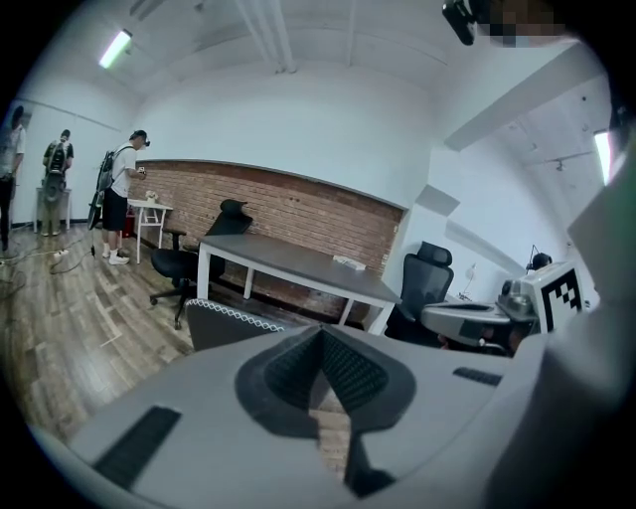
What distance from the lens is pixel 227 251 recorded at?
71.9 centimetres

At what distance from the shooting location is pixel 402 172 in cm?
120.6

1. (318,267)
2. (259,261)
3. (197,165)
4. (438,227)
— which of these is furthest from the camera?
(197,165)

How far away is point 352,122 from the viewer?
1166 millimetres

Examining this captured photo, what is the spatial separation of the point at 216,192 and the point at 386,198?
1.821 metres

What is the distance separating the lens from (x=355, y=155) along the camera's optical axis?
121.7 centimetres

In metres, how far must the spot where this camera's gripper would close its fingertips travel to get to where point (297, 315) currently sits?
1.592

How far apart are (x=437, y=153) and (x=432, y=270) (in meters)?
1.045

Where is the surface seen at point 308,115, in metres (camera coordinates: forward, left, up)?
(1.175, 0.106, 1.376)

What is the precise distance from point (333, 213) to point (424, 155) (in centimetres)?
104.5

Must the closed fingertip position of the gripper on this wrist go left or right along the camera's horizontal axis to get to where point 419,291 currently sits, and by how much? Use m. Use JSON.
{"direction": "right", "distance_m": 0.841}

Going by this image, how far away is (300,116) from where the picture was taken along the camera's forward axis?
3.874ft

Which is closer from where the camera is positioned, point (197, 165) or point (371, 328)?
point (371, 328)

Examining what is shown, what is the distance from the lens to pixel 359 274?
39.46 inches

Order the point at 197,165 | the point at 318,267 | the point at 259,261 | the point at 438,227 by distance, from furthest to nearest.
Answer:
the point at 197,165 > the point at 438,227 > the point at 318,267 > the point at 259,261

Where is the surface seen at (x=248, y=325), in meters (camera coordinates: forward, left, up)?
(0.208, 0.109, -0.112)

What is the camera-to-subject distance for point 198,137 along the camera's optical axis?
1.247 metres

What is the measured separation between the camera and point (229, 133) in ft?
4.039

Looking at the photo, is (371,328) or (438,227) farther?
(438,227)

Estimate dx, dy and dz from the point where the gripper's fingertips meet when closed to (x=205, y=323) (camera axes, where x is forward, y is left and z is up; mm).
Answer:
(105, 212, -72)

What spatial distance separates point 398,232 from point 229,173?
192.6 centimetres

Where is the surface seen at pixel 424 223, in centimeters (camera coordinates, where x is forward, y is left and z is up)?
(119.7, -97.0, 28.2)

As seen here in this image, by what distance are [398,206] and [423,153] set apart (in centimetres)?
58.1

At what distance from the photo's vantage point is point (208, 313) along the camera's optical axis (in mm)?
205

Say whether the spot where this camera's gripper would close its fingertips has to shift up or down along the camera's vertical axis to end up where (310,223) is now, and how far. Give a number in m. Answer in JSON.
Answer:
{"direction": "up", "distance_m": 0.355}

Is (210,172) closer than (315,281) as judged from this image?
No

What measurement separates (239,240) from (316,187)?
0.874 meters
